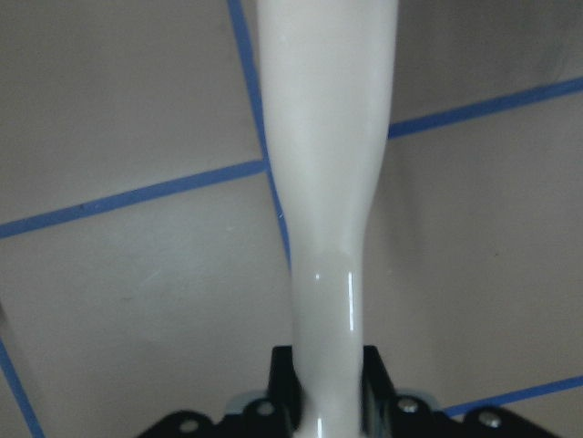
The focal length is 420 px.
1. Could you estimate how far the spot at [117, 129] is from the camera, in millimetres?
291mm.
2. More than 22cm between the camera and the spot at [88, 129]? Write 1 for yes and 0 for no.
1
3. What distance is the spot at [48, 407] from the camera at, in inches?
13.4in.
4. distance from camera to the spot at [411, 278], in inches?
12.9in.
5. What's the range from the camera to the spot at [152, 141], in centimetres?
29.4cm.
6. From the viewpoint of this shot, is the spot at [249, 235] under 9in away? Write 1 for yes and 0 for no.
0
